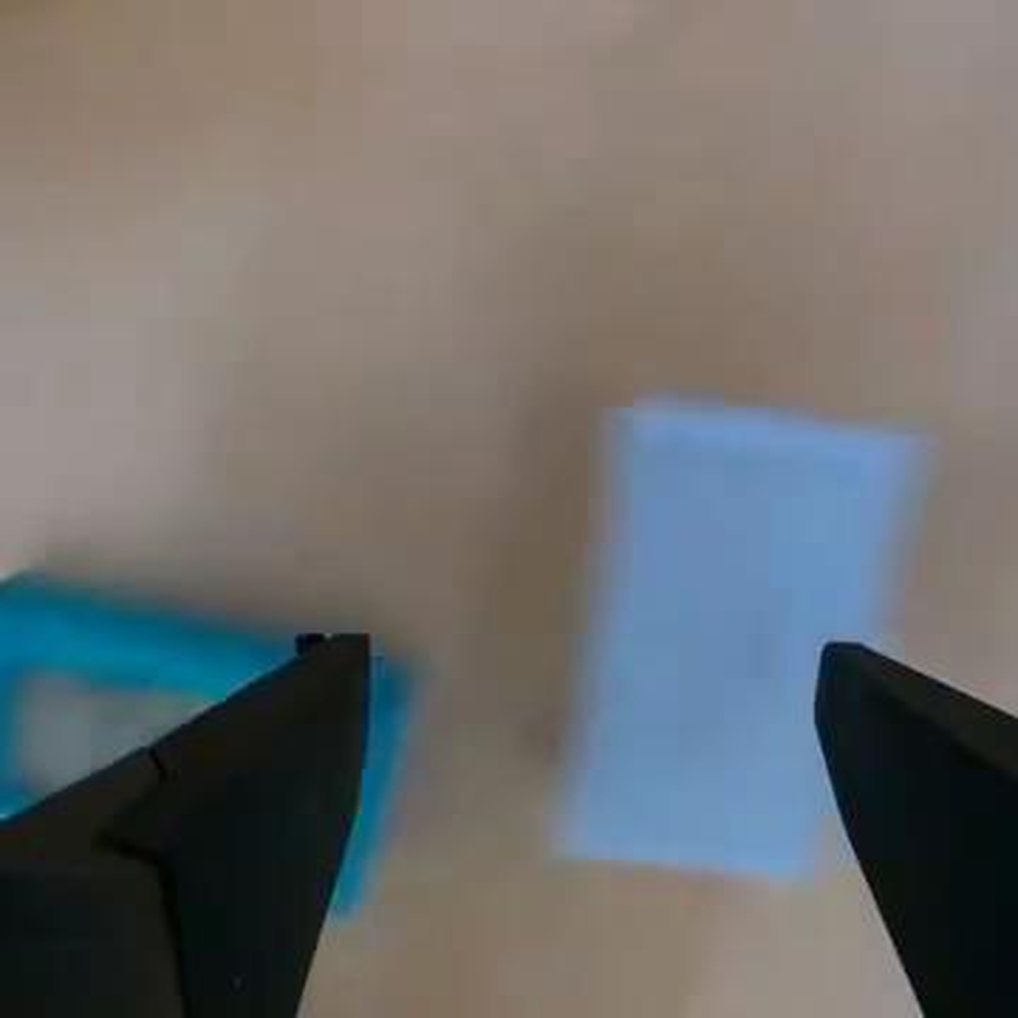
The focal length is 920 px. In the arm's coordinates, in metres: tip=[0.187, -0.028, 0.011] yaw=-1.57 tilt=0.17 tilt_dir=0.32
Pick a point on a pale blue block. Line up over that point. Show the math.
Pale blue block: pixel (739, 637)
Spot straight below the gripper: (585, 618)
Error right in the image ≈ 0.023 m
Error up in the image ≈ -0.003 m
Image right, in the arm's axes = (cos(yaw), sin(yaw)) = (cos(-1.57), sin(-1.57)) = (0.001, -1.000)
Image up, in the arm's axes = (-sin(yaw), cos(yaw)) = (1.000, 0.001)
Move = error right · image right + error up · image up = 0.023 · (0.001, -1.000) + (-0.003) · (1.000, 0.001) = (-0.003, -0.023) m
New position = tip + move = (0.187, -0.028) + (-0.003, -0.023) = (0.184, -0.051) m
Distance to move = √((-0.003)² + (-0.023)²) = 0.023 m
Lined up before moving (within 0.02 m)? 0.023 ≥ 0.02, so no
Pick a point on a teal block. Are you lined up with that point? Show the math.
Teal block: pixel (60, 711)
Spot straight below the gripper: (585, 618)
Error right in the image ≈ -0.078 m
Error up in the image ≈ -0.015 m
Image right, in the arm's axes = (cos(yaw), sin(yaw)) = (cos(-1.57), sin(-1.57)) = (0.001, -1.000)
Image up, in the arm's axes = (-sin(yaw), cos(yaw)) = (1.000, 0.001)
Move = error right · image right + error up · image up = -0.078 · (0.001, -1.000) + (-0.015) · (1.000, 0.001) = (-0.015, 0.078) m
New position = tip + move = (0.187, -0.028) + (-0.015, 0.078) = (0.172, 0.050) m
Distance to move = √((-0.015)² + 0.078²) = 0.079 m
Lined up (within 0.02 m)? 0.079 ≥ 0.02, so no
